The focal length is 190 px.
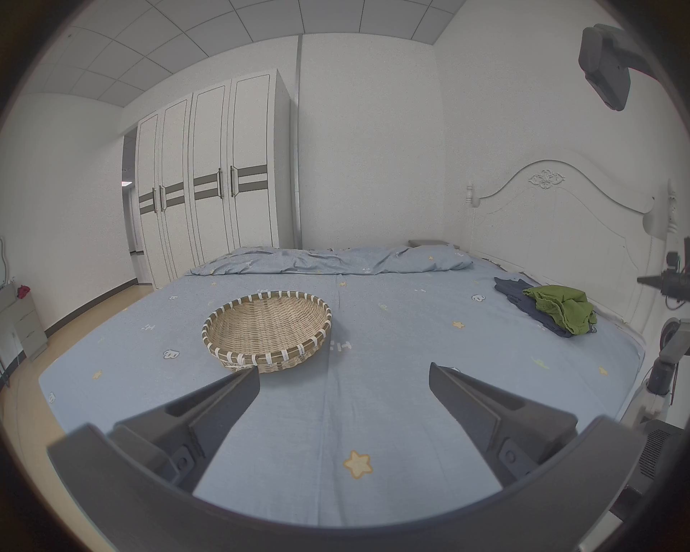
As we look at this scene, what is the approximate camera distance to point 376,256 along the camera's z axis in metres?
0.981

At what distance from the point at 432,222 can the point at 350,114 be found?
1402 mm

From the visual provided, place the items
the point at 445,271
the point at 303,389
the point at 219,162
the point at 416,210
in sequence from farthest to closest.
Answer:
the point at 416,210
the point at 219,162
the point at 445,271
the point at 303,389

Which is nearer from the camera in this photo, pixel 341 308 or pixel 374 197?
pixel 341 308

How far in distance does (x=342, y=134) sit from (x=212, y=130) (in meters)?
1.169

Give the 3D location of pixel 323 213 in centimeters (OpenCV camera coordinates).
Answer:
(-21.2, -63.0, 181.0)

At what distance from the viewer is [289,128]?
1.471 m

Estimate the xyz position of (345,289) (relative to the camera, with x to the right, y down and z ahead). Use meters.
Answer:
(0.001, 0.051, 0.700)

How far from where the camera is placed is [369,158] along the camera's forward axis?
164.8 cm

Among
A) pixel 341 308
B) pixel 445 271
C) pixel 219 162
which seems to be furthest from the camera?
pixel 219 162

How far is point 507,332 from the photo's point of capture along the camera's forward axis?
1.308ft

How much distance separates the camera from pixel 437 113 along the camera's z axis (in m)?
1.466

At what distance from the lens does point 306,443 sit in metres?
0.196

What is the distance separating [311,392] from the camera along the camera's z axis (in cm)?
28.2

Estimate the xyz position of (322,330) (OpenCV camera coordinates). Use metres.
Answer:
(-0.042, 0.101, 0.338)

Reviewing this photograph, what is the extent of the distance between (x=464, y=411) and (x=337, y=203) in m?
1.894

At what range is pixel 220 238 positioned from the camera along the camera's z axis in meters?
1.342

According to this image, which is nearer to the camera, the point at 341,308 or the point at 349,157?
the point at 341,308

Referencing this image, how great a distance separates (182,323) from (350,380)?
0.538 metres

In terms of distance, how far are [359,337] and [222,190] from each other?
4.924ft

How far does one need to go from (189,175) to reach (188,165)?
0.089 m

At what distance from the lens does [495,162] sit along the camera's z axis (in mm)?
939
